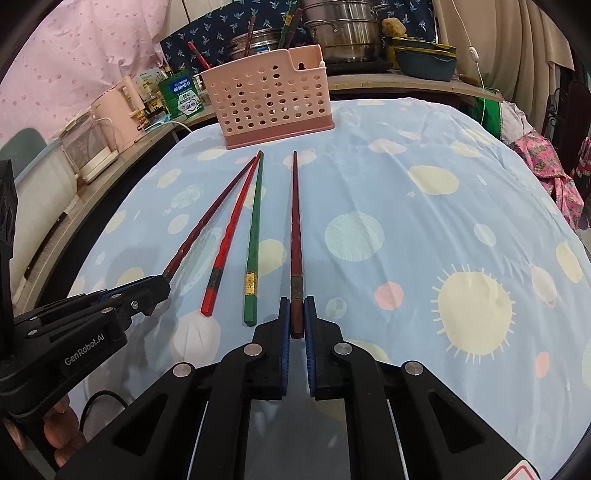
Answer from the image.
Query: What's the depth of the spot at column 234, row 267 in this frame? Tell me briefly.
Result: Depth: 178 mm.
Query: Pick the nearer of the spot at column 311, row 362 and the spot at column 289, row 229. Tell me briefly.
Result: The spot at column 311, row 362 is closer.
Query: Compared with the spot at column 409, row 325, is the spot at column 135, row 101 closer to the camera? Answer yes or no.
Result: no
